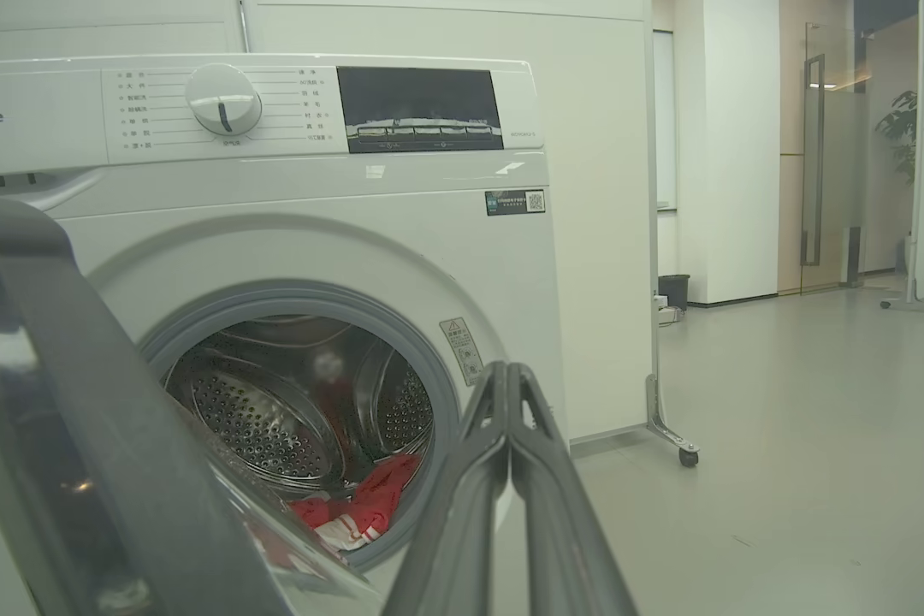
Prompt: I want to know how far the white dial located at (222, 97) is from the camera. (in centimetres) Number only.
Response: 33.9

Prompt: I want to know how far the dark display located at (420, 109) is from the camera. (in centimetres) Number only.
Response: 39.3

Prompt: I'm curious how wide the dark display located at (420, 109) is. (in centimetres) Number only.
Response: 8.0

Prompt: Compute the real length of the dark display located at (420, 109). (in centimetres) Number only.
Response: 14.5

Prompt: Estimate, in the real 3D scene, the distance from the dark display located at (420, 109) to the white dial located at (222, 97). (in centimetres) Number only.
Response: 16.7

